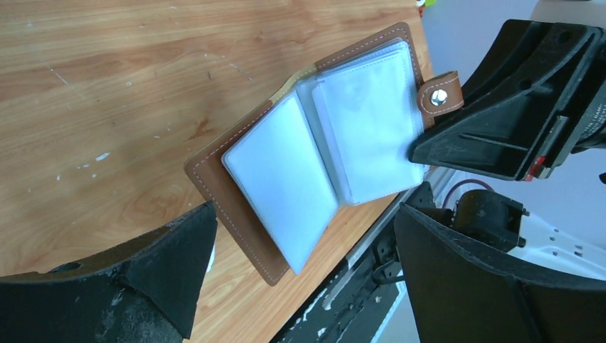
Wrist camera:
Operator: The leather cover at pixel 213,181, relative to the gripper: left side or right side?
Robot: I'd say left.
